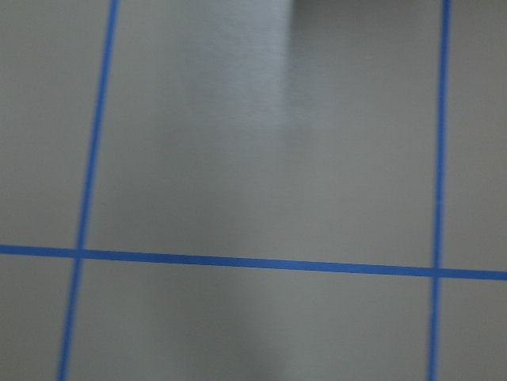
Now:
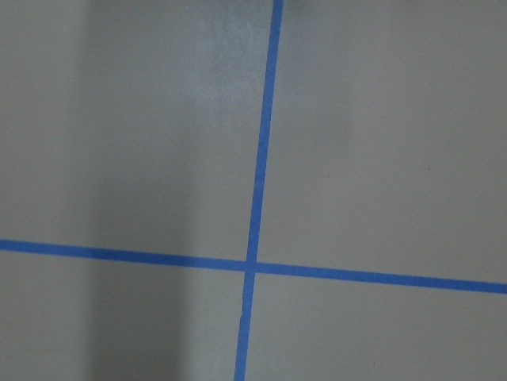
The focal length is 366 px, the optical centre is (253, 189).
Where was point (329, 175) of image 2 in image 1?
out of view
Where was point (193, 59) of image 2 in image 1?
[424, 102]
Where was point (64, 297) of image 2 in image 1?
[346, 311]
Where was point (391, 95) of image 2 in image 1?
out of view
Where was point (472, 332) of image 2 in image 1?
out of view
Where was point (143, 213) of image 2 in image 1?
[401, 235]
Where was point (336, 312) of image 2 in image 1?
out of view
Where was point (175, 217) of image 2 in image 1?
[428, 236]
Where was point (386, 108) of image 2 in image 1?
out of view
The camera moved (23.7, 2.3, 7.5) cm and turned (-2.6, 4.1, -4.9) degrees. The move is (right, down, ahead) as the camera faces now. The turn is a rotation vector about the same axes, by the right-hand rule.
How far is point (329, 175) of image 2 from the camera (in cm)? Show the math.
In image 1: out of view, so can't triangulate
Depth ≈ 36.3 cm
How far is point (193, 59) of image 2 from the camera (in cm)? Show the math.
In image 1: (424, 102)
Lens distortion: small
With the camera's turn undone = (424, 102) rotated by (2.6, -4.1, 4.9) degrees = (402, 101)
Disparity in x = 402 - 193 = 209 px
Pixels from centre = 402 - 253 = 149 px
Depth = (focal length · move right - pixels from centre · move ahead) / disparity = (366 · 23.7 - 149 · 7.5) / 209 = (8674.2 - 1117.5) / 209 = 7556.7 / 209 = 36.2 cm
